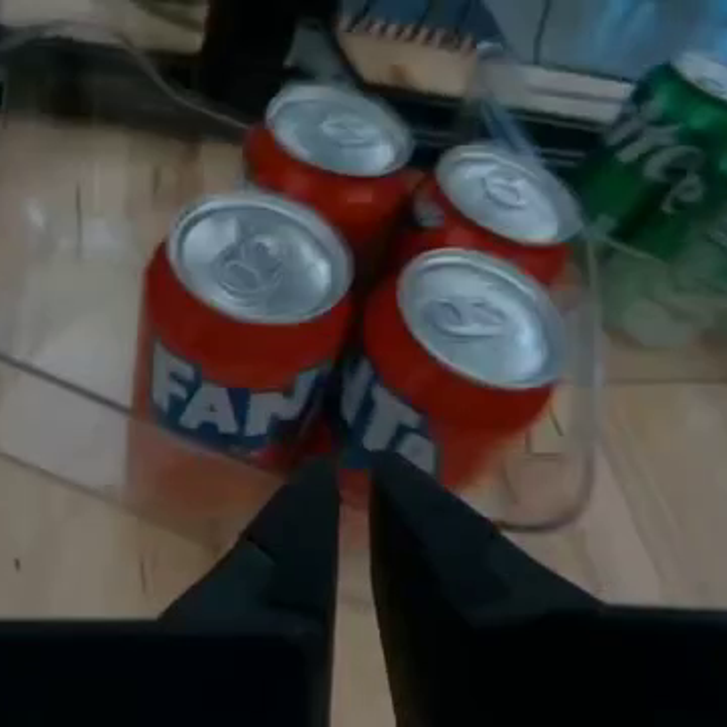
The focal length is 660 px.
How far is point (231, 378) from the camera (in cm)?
19.0
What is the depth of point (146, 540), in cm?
26.4
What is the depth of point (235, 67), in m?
0.403
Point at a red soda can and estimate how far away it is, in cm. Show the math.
Pixel: (493, 204)
Edges: (414, 200), (580, 221)
Apparent size = sqrt((580 - 414)^2 + (221 - 200)^2) = 167 px
Actual size ≈ 6.1 cm
Distance from the camera = focal length * actual size / apparent size = 660 * 6.1 / 167 = 24.1 cm
